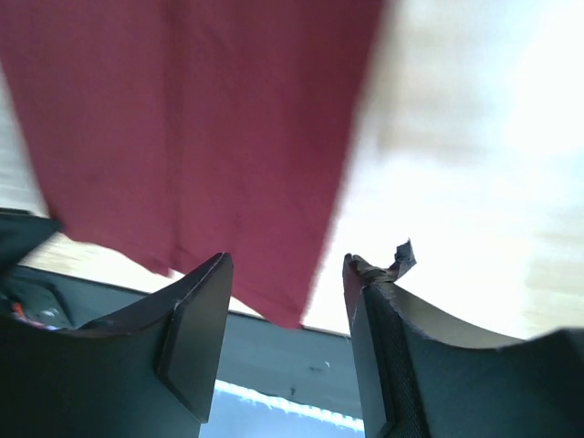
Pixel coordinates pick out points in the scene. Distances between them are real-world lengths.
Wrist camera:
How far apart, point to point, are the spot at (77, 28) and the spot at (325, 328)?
~0.259 m
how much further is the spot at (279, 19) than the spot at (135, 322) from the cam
~0.091 m
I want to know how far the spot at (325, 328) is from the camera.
~0.281 m
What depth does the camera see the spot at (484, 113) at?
~0.162 m
